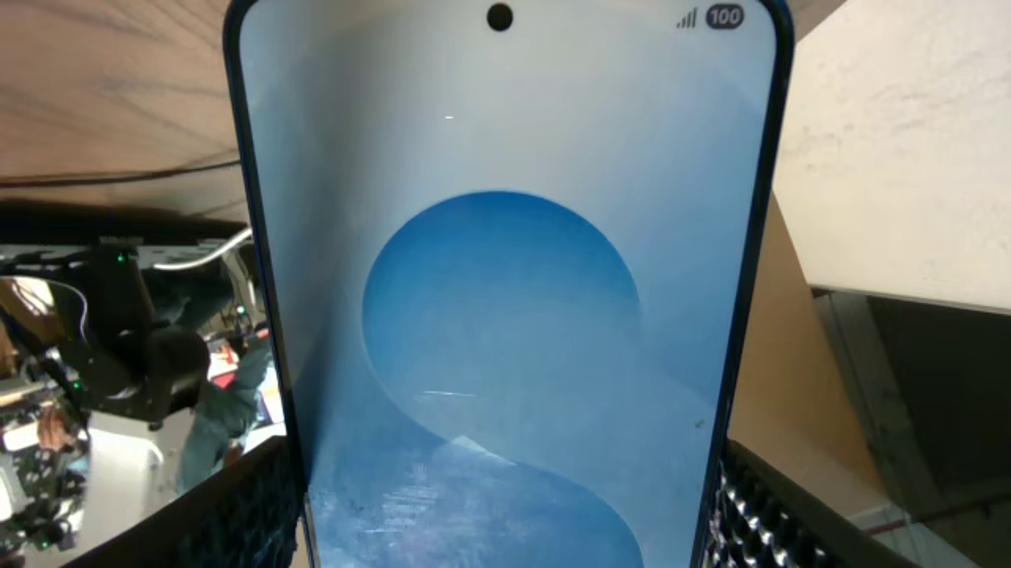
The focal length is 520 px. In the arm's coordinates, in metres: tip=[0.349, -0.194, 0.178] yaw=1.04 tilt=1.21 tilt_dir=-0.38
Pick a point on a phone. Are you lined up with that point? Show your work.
Phone: pixel (506, 269)
Where the gripper would land, going straight down: (504, 465)
Gap right in the picture ≈ 0.014 m
Gap up in the picture ≈ 0.015 m
Picture right, in the arm's axes = (cos(yaw), sin(yaw)) = (cos(1.04), sin(1.04)) = (0.506, 0.862)
Picture up, in the arm's axes = (-sin(yaw), cos(yaw)) = (-0.862, 0.506)
Move = gap right × picture right + gap up × picture up = 0.014 × (0.506, 0.862) + 0.015 × (-0.862, 0.506) = (-0.006, 0.020) m
New position = tip + move = (0.349, -0.194) + (-0.006, 0.020) = (0.343, -0.174) m
Length of the move = √((-0.006)² + 0.020²) = 0.021 m
Lined up (within 0.02 m)? 0.021 ≥ 0.02, so no
